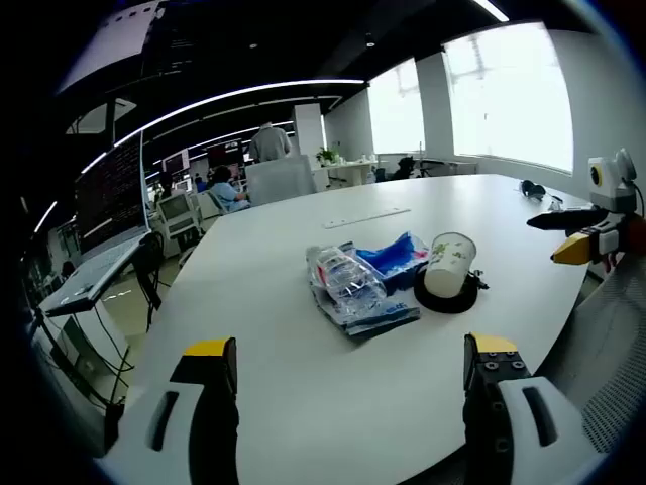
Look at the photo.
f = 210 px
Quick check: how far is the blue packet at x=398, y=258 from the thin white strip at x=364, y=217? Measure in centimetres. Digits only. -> 32.5
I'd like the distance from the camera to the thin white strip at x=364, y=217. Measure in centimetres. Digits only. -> 65.8
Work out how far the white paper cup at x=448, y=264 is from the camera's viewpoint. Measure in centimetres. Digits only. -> 24.9
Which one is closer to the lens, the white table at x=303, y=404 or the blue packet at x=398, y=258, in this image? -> white table
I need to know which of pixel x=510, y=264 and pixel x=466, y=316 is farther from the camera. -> pixel x=510, y=264
